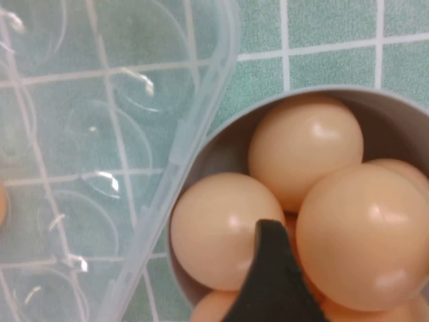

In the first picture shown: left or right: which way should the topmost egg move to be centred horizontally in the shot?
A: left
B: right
A
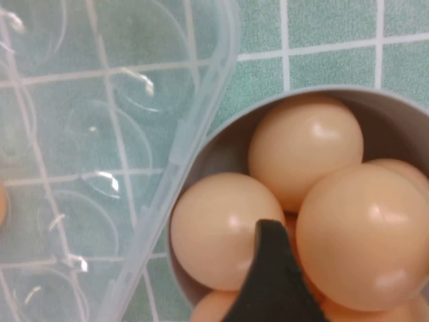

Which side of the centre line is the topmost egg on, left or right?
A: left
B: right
B
